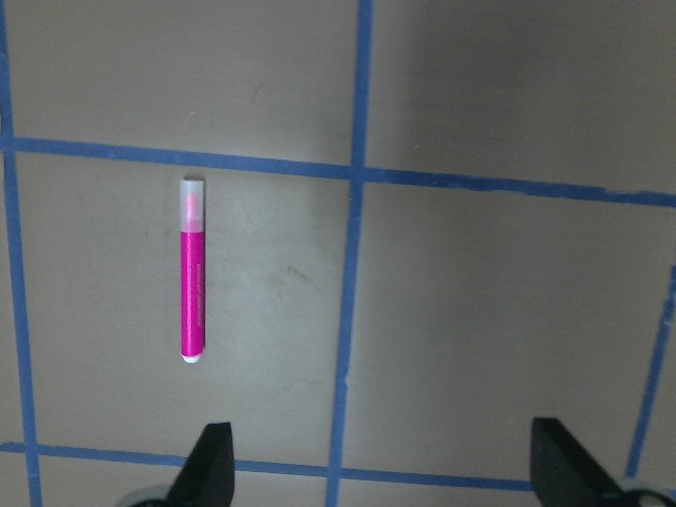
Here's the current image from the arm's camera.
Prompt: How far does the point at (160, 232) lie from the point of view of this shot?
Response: 33.1 centimetres.

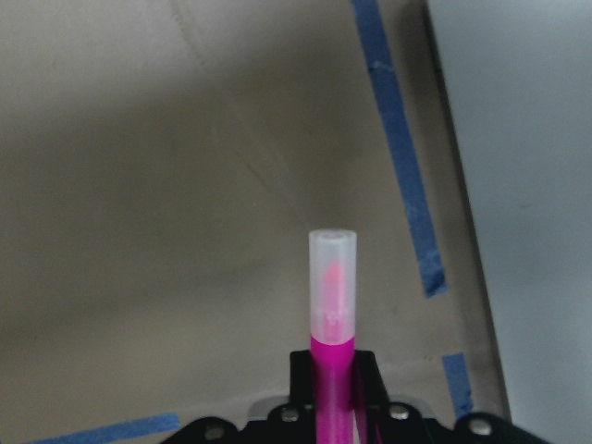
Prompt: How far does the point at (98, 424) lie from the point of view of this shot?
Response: 22.0 centimetres.

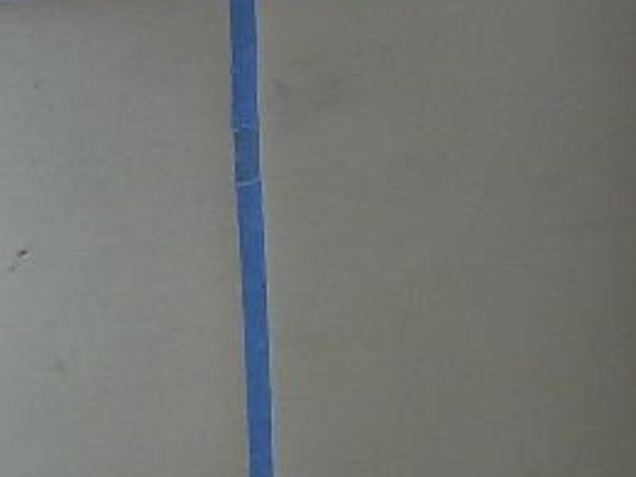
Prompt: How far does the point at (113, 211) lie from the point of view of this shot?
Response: 45.3 centimetres.

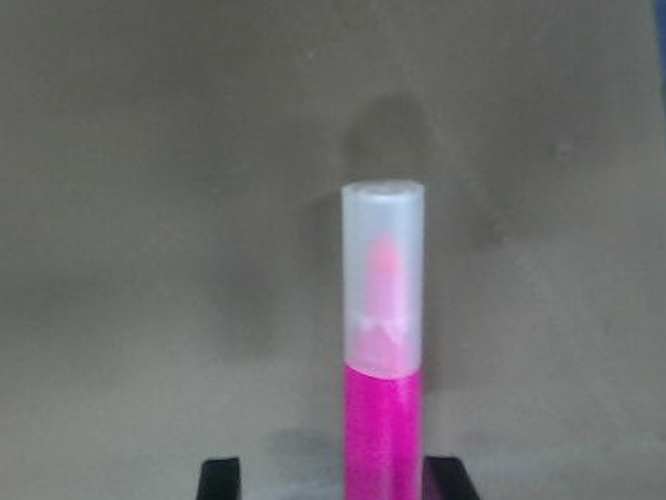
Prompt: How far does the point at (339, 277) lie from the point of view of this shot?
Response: 16.8 centimetres.

